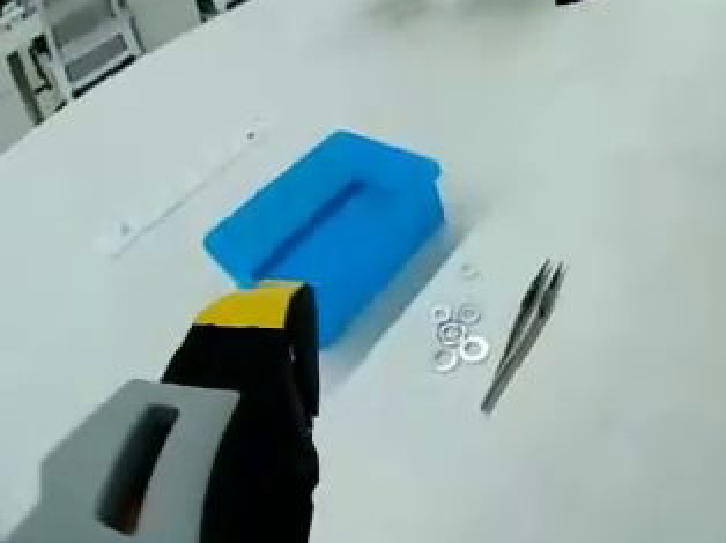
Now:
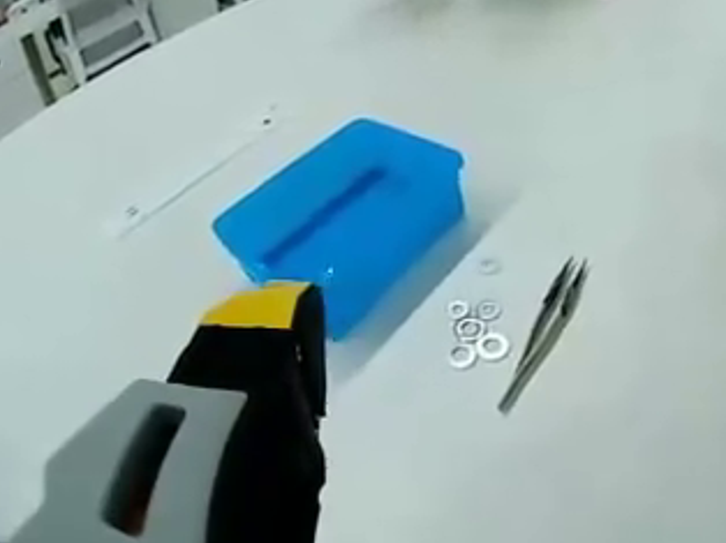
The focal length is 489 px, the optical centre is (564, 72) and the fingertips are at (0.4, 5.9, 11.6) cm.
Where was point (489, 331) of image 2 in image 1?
[470, 335]
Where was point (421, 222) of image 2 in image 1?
[402, 231]
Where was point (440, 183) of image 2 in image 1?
[419, 192]
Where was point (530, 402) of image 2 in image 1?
[511, 403]
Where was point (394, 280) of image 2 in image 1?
[377, 289]
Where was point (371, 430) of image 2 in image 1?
[361, 434]
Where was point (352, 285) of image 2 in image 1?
[338, 295]
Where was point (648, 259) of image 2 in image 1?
[622, 261]
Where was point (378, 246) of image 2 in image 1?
[361, 256]
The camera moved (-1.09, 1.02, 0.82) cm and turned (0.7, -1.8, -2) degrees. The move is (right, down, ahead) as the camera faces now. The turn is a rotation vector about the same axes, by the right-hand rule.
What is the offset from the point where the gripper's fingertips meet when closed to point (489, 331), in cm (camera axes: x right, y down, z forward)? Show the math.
Same point in image 1: (470, 335)
Lens distortion: too large to triangulate
Depth by eye ~ 26.4 cm
Right of the camera ~ -4.6 cm
Down from the camera ~ 15.7 cm
From the fingertips = (right, down, depth) - fingertips = (-4.6, 15.7, 26.4) - (0.4, 5.9, 11.6) = (-5.0, 9.8, 14.8) cm
Between the fingers? no
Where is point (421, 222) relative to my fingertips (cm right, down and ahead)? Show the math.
Same point in image 1: (402, 231)
Lens distortion: too large to triangulate
Depth by eye ~ 31.5 cm
Right of the camera ~ -9.8 cm
Down from the camera ~ 10.4 cm
From the fingertips = (right, down, depth) - fingertips = (-9.8, 10.4, 31.5) - (0.4, 5.9, 11.6) = (-10.2, 4.5, 19.9) cm
Between the fingers? no
